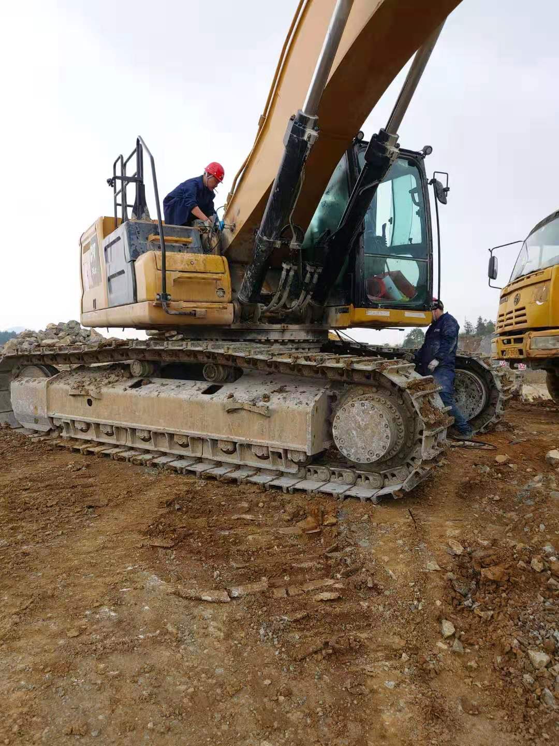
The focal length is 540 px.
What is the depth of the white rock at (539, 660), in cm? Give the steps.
Edges: (529, 659), (550, 659)
Real span ~ 9.5 cm
Span in the image = 550 - 529 = 21 px
Distance = focal length * real span / span in the image = 540 * 9.5 / 21 = 244.3 cm
